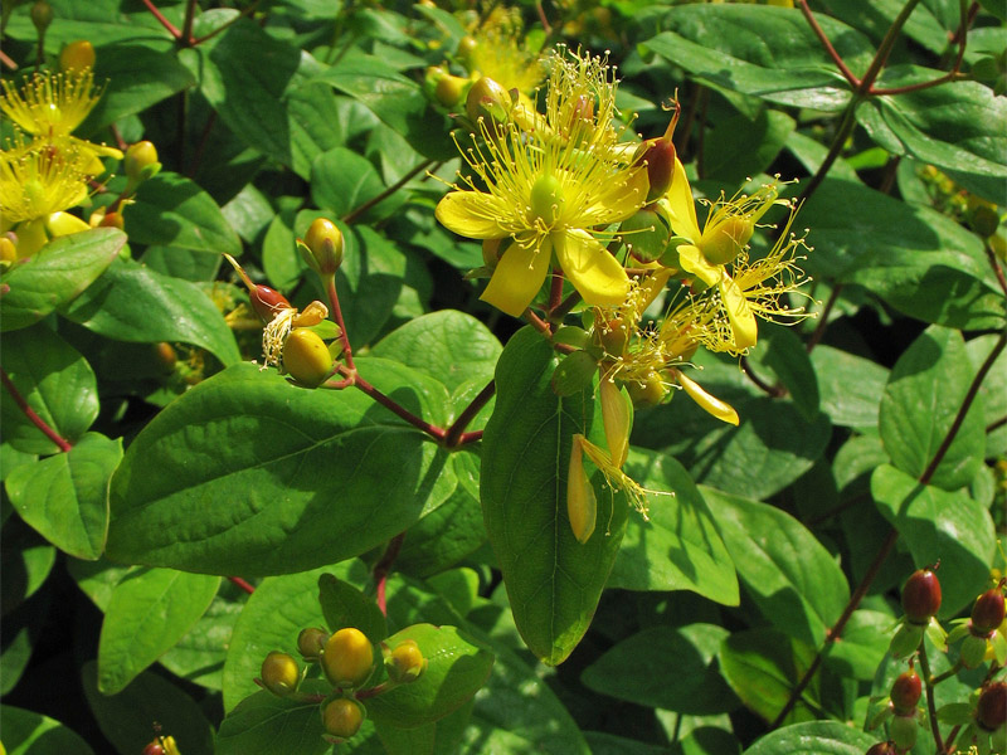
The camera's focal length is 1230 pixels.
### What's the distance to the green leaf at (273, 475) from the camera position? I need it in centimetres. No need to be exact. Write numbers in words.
Twenty-three centimetres.

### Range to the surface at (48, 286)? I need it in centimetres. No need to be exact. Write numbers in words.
Twenty-six centimetres.

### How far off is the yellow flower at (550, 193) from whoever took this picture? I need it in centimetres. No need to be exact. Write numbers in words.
Twenty-three centimetres.

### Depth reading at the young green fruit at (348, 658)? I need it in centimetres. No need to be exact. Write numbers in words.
Twenty-one centimetres.

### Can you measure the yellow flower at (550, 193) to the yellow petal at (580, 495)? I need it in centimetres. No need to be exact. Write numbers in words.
Six centimetres.

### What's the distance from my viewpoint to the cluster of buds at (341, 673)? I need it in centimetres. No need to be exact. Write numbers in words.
Twenty-one centimetres.

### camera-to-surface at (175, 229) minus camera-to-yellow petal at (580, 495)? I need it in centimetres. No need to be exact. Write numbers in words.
Ten centimetres.

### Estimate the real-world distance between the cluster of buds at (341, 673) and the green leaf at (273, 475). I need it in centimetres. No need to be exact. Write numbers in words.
Four centimetres.

